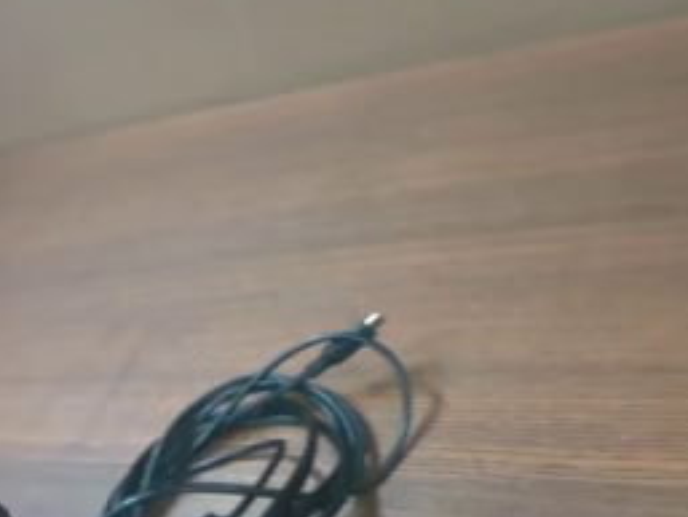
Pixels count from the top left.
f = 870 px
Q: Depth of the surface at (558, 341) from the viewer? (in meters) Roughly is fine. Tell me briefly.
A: From the lens, the surface at (558, 341) is about 0.36 m away.
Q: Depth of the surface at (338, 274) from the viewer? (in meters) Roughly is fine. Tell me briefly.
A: From the lens, the surface at (338, 274) is about 0.47 m away.
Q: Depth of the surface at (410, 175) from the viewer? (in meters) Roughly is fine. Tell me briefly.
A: From the lens, the surface at (410, 175) is about 0.53 m away.
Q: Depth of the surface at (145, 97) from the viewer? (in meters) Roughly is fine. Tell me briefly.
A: From the lens, the surface at (145, 97) is about 0.82 m away.
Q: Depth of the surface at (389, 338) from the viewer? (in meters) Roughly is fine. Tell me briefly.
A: From the lens, the surface at (389, 338) is about 0.41 m away.
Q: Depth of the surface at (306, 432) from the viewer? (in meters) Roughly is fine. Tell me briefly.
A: From the lens, the surface at (306, 432) is about 0.38 m away.
